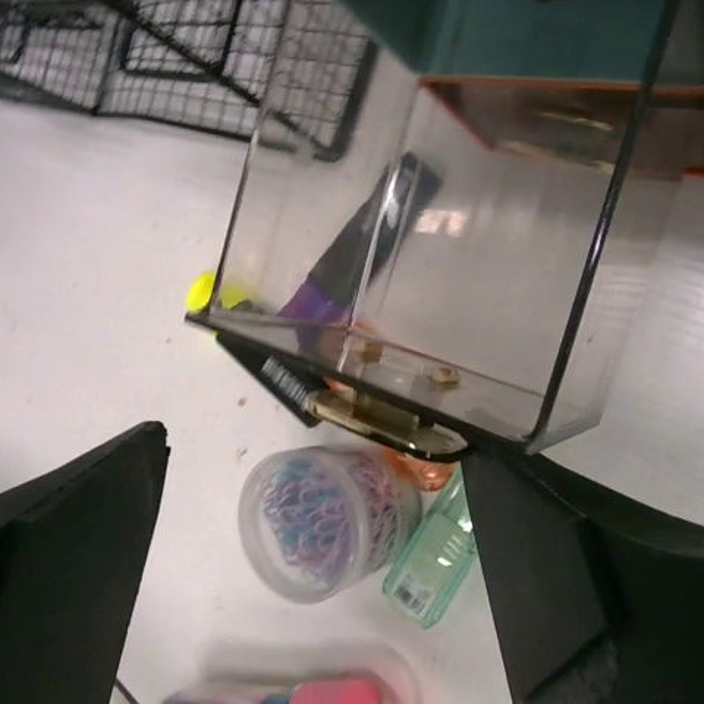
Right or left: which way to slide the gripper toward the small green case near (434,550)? Right.
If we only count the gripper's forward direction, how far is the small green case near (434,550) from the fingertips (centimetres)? 0.9 cm.
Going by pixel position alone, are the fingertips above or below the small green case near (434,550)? Above.
